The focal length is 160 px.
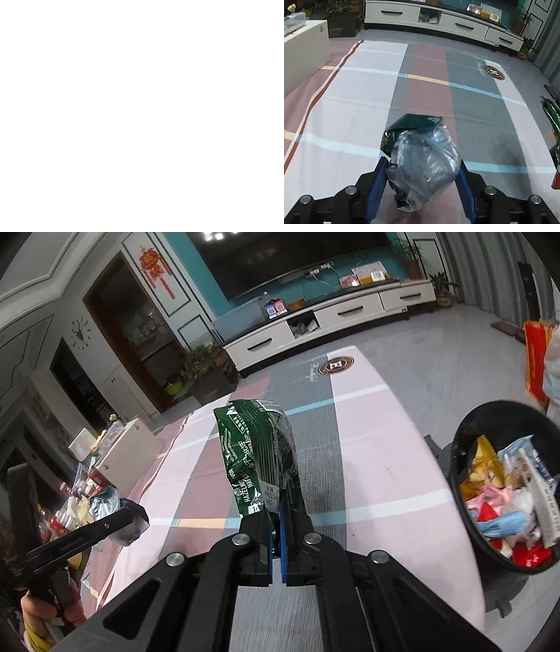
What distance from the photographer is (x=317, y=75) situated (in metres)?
0.319

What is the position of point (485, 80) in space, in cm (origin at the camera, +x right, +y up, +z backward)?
(18.7, 9.4, -43.6)

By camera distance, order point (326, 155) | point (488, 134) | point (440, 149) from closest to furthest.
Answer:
point (440, 149) < point (326, 155) < point (488, 134)

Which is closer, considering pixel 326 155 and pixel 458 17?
pixel 326 155

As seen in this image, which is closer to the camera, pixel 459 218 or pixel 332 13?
pixel 459 218

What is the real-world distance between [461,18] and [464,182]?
1.911m

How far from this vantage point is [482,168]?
0.240 meters

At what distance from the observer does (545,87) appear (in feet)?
5.327

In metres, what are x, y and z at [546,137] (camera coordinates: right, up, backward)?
(1.000, -0.188, -0.972)

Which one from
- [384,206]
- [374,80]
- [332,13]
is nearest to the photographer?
[384,206]

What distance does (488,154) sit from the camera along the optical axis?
262 millimetres

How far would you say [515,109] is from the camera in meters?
0.372

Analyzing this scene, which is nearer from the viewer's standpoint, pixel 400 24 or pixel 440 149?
pixel 440 149

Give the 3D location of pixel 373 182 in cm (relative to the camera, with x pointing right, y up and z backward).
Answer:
(-2.7, -3.9, -8.0)

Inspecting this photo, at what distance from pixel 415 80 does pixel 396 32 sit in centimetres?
157.2

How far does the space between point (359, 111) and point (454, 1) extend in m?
2.013

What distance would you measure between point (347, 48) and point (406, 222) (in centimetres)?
46.5

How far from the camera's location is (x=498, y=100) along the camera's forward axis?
1.246 feet

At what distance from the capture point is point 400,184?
0.268ft

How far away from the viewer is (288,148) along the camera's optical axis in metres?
0.188

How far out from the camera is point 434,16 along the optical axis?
1608mm

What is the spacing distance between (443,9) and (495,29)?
69.3cm

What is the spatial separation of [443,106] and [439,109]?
0.016m
